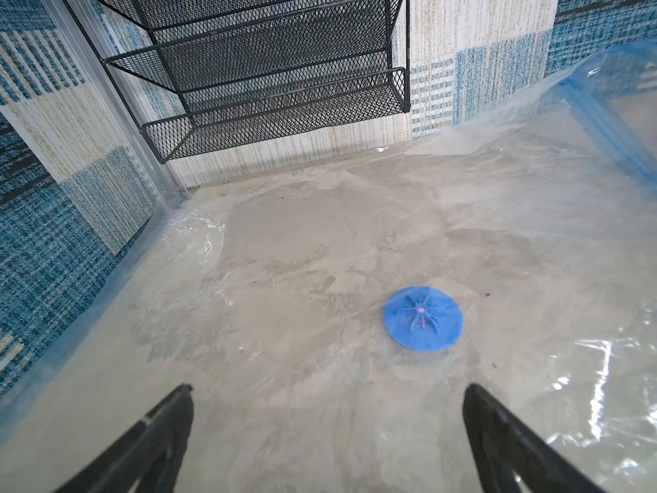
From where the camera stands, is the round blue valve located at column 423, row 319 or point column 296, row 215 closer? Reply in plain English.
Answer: The round blue valve located at column 423, row 319, it seems.
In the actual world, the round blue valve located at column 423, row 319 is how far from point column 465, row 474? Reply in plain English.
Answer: Looks like 79 mm.
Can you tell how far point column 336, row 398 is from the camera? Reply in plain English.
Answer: About 172 mm from the camera.
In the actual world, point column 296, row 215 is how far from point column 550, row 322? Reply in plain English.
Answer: Roughly 260 mm.
